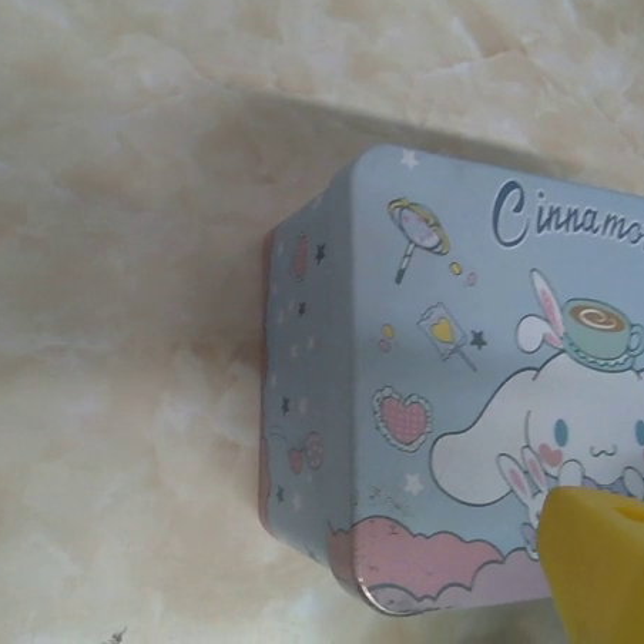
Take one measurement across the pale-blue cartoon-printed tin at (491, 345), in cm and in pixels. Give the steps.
Actual size ≈ 12.7 cm
Edge pixels: (491, 167), (491, 603)
Apparent size = 603 − 167 = 436 px
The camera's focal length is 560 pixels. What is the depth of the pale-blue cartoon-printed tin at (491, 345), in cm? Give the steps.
Distance = focal length × actual size / apparent size = 560 × 12.7 / 436 = 16.3 cm
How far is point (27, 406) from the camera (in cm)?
18.8
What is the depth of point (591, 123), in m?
0.31
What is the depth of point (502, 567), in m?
0.15
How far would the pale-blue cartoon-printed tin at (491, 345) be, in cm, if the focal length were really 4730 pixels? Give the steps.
Distance = focal length × actual size / apparent size = 4730 × 12.7 / 436 = 137.8 cm
